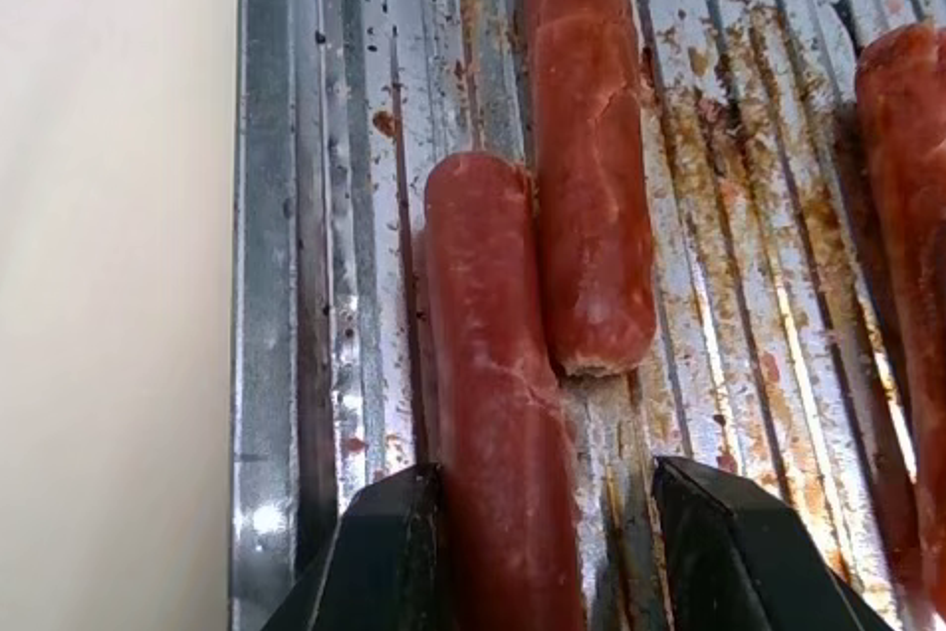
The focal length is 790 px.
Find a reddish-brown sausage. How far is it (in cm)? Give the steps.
Position in the image: (584, 38)
Edges: (537, 161), (642, 155)
Size in the image = √((642 − 537)² + (161 − 155)²) = 105 px
Real size ≈ 1.5 cm
Distance from the camera = focal length × real size / size in the image = 790 × 1.5 / 105 = 11.3 cm
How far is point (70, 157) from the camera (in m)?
0.125
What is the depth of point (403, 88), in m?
0.124
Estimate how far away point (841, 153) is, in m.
0.125
